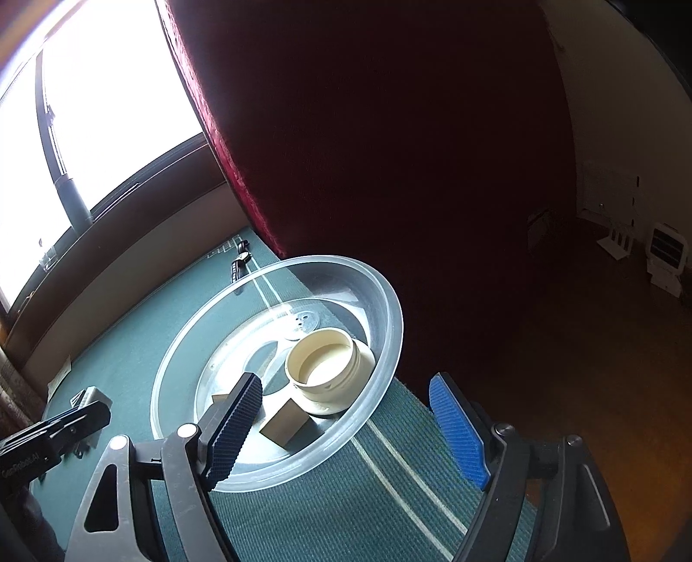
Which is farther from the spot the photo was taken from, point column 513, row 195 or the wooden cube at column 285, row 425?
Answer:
point column 513, row 195
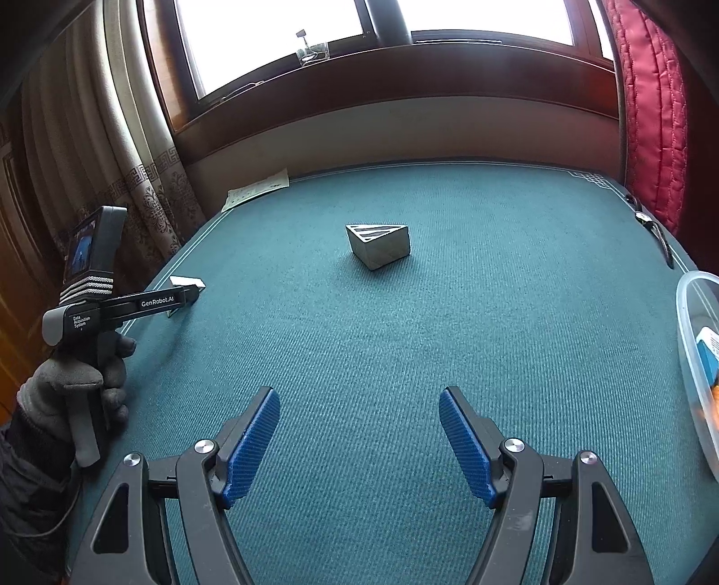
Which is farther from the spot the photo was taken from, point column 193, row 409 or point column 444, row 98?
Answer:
point column 444, row 98
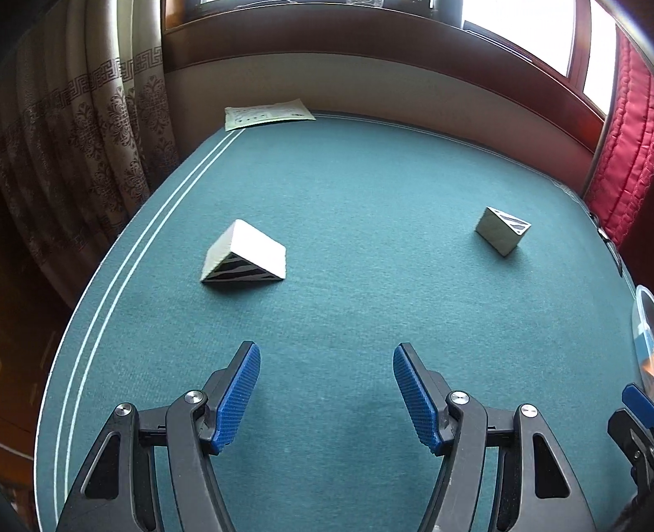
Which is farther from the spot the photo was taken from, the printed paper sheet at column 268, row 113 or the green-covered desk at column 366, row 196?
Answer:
the printed paper sheet
